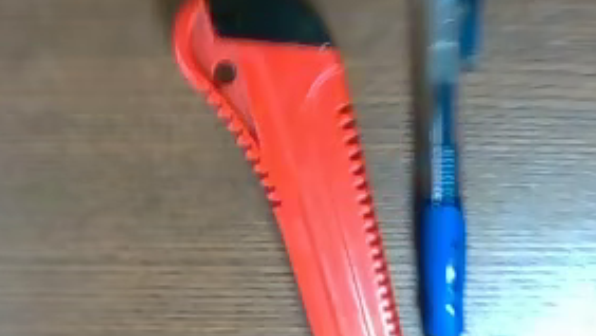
The camera is separated from the surface at 556,277 by 19.2 cm.
Relative to the camera, the surface at 85,176 sits at a depth of 18.6 cm.
The surface at 206,187 appears at a camera distance of 18.7 cm.
The surface at 241,66 appears at a camera distance of 16.3 cm.
By my estimate, the surface at 523,125 is 18.0 cm from the camera.
The estimated depth of the surface at 53,123 from the camera is 18.3 cm.
The range from the camera to the surface at 305,208 is 17.4 cm.
